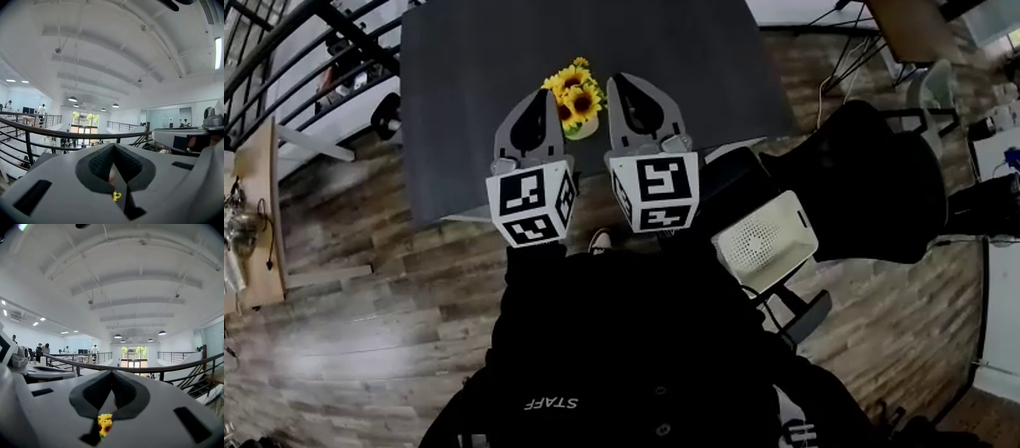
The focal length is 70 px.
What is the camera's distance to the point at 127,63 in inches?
90.23

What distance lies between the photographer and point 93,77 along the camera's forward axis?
11.125 feet

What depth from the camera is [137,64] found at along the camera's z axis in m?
2.23

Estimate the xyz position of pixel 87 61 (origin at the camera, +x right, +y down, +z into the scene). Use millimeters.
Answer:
(-1058, -2170, 2360)

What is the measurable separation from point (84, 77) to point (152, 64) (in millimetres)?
3455

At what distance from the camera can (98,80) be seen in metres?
3.58

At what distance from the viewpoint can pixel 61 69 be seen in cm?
263.3

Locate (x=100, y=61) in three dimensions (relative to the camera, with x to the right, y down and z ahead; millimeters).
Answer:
(-475, -2107, 2360)

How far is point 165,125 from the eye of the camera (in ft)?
9.14

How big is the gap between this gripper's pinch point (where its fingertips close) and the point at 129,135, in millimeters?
1194

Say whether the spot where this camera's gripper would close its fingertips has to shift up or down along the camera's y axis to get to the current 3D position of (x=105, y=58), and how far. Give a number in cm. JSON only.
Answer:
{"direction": "up", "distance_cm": 216.3}

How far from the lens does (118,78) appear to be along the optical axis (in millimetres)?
3267

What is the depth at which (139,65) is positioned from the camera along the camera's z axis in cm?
225.3

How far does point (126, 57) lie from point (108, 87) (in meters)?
2.33

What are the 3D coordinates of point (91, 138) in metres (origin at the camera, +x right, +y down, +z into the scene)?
(-0.293, 0.374, 0.874)

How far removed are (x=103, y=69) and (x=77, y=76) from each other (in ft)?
5.42

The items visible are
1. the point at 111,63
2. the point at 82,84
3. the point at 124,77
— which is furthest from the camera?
the point at 82,84

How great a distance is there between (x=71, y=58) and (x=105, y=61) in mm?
1513

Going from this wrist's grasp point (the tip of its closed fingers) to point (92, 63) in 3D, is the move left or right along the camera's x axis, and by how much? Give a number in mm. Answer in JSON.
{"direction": "left", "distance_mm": 873}

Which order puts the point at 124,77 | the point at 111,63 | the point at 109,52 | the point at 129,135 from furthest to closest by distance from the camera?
1. the point at 124,77
2. the point at 111,63
3. the point at 109,52
4. the point at 129,135

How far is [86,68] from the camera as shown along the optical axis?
2687mm

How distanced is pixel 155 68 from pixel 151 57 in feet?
2.03

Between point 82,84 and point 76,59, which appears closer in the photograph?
point 76,59

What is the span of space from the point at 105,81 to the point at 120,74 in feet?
3.47

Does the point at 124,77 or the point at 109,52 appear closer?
the point at 109,52

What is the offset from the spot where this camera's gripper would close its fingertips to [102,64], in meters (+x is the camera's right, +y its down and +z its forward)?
(-0.441, -2.129, 2.361)
